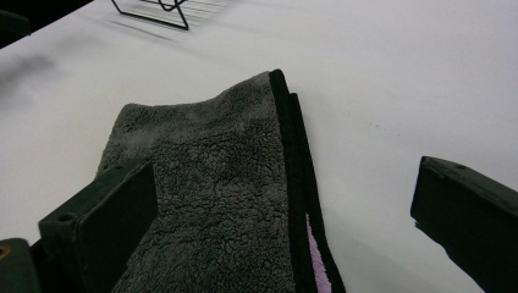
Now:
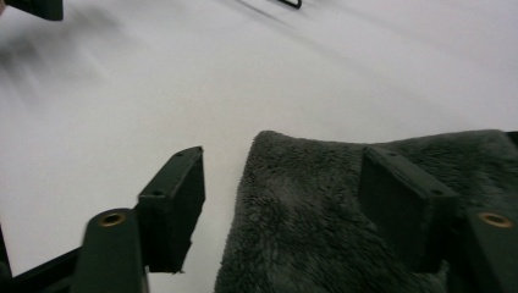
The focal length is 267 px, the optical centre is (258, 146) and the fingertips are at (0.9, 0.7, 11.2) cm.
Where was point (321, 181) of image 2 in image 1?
[163, 128]
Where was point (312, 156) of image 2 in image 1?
[159, 114]
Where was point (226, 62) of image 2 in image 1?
[130, 75]
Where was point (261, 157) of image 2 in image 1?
[122, 119]
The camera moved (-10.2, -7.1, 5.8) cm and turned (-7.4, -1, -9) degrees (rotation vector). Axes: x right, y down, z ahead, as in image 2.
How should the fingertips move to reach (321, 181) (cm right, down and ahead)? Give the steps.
In image 1: (163, 128)
Lens distortion: small
Corrected for the turn = (163, 128) rotated by (7.4, 1, 9) degrees = (173, 79)
Parallax in x = 173 − 321 = -148 px
Pixels from centre = 173 − 258 = -85 px
Depth = (focal length × move right − pixels from centre × move ahead) / parallax = (267 × (-10.2) − (-85) × 5.8) / (-148) = (-2723.4 − (-493)) / (-148) = -2230.4 / (-148) = 15.1 cm
Right of the camera = (x − centre x) × depth / focal length = (321 − 258) × 15.1 / 267 = 3.6 cm
Down from the camera = (y − centre y) × depth / focal length = (181 − 146) × 15.1 / 267 = 2.0 cm
Offset = (right, down, depth) − fingertips = (3.6, 2.0, 15.1) − (0.9, 0.7, 11.2) = (2.7, 1.3, 3.9) cm
Between the fingers? no
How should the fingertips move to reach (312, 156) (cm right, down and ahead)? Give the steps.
In image 1: (159, 114)
Lens distortion: small
Corrected for the turn = (159, 114) rotated by (7.4, 1, 9) degrees = (171, 63)
Parallax in x = 171 − 312 = -141 px
Pixels from centre = 171 − 258 = -87 px
Depth = (focal length × move right − pixels from centre × move ahead) / parallax = (267 × (-10.2) − (-87) × 5.8) / (-141) = (-2723.4 − (-504.6)) / (-141) = -2218.8 / (-141) = 15.7 cm
Right of the camera = (x − centre x) × depth / focal length = (312 − 258) × 15.7 / 267 = 3.2 cm
Down from the camera = (y − centre y) × depth / focal length = (156 − 146) × 15.7 / 267 = 0.6 cm
Offset = (right, down, depth) − fingertips = (3.2, 0.6, 15.7) − (0.9, 0.7, 11.2) = (2.3, -0.1, 4.5) cm
Between the fingers? no
